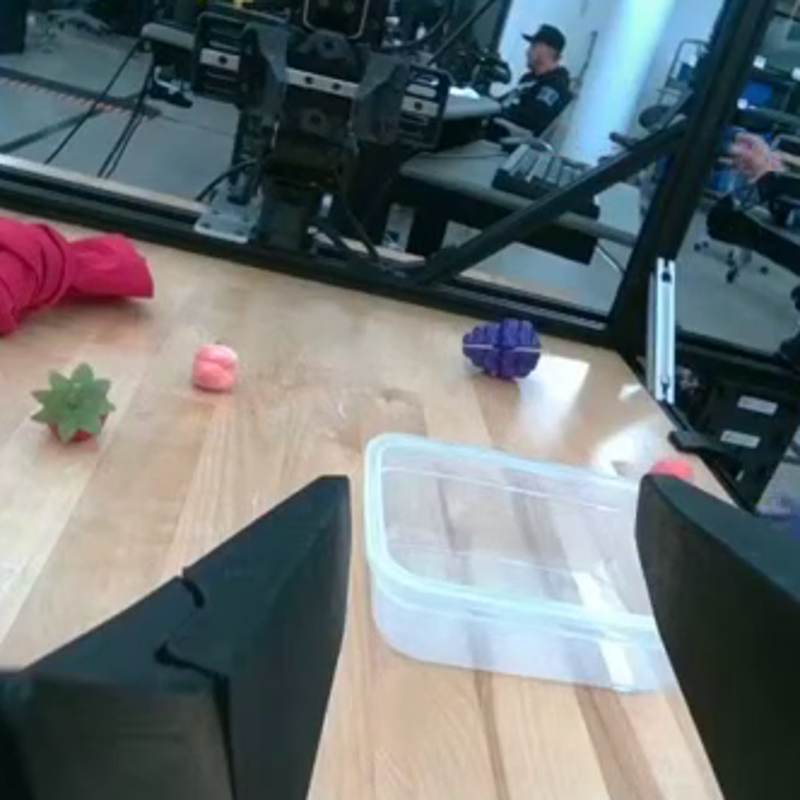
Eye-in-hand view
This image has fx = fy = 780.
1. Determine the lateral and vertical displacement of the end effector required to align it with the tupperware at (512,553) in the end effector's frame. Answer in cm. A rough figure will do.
Move 3 cm right and 18 cm down.
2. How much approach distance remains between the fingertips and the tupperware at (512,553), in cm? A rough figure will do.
28 cm ahead.
